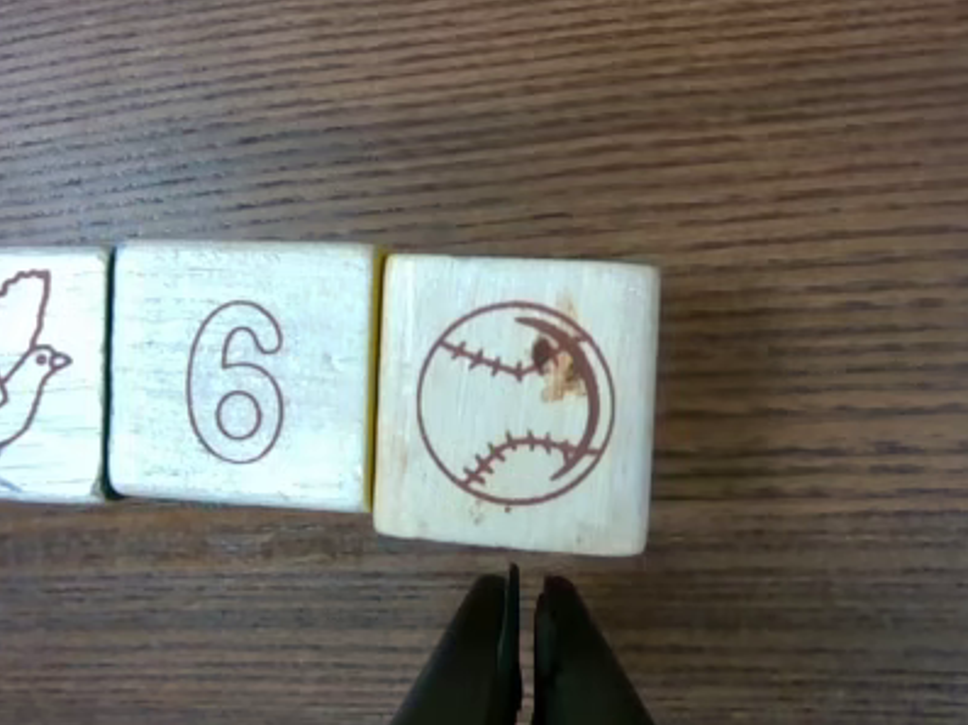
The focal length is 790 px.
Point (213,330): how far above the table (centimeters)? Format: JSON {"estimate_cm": 3.2}
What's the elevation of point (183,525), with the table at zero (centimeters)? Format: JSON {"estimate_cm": 0.0}
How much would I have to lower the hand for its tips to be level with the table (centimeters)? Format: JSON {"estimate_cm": 1.8}
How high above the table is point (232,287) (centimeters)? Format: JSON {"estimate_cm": 3.2}
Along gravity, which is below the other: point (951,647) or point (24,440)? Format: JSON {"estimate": "point (951,647)"}
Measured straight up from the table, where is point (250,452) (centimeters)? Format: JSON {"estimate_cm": 3.2}
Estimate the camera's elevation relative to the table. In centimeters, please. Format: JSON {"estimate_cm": 11.3}
